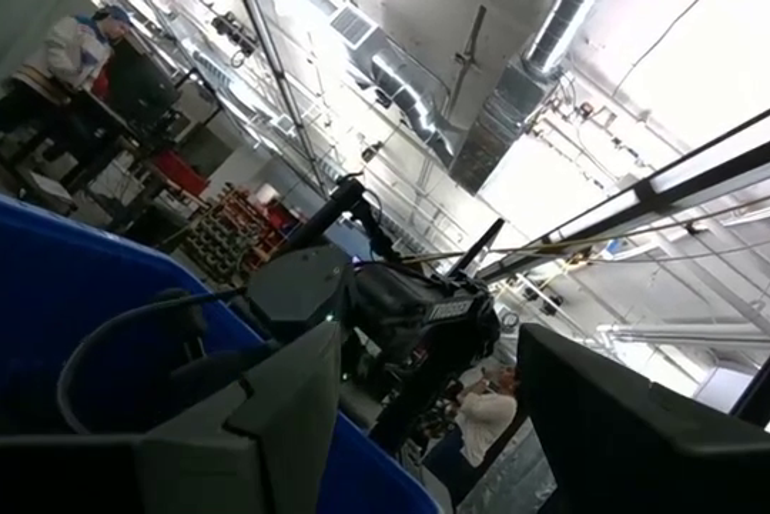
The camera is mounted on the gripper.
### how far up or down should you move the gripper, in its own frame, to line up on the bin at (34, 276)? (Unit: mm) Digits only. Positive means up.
-80

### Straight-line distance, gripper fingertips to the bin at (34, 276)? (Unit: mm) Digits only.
387

